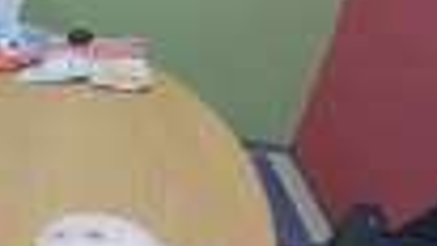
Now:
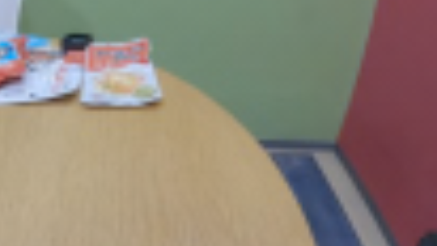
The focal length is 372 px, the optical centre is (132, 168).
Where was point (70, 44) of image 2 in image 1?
[75, 39]
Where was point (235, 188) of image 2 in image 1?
[206, 148]
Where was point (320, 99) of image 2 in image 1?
[277, 105]
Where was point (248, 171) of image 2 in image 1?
[215, 138]
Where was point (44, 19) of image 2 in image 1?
[32, 14]
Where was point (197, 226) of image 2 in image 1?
[182, 168]
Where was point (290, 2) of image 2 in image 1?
[257, 15]
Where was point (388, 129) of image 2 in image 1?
[339, 134]
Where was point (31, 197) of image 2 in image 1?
[65, 143]
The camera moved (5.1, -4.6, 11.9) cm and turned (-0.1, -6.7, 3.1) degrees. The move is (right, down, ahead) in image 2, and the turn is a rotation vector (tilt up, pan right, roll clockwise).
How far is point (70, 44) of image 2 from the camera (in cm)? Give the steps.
In image 1: (75, 39)
Lens distortion: too large to triangulate
Estimated depth: about 48.8 cm
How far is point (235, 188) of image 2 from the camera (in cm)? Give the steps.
In image 1: (206, 148)
Lens distortion: small
With the camera's turn undone = (206, 148) rotated by (0.1, 6.7, -3.1) degrees = (251, 141)
Shift in y = 141 - 188 = -47 px
Pixels from centre = 141 - 168 = -27 px
Depth = (focal length * move down - pixels from centre * move ahead) / shift = (372 * (-4.6) - (-27) * 11.9) / (-47) = (-1711.2 - (-321.3)) / (-47) = -1389.9 / (-47) = 29.6 cm
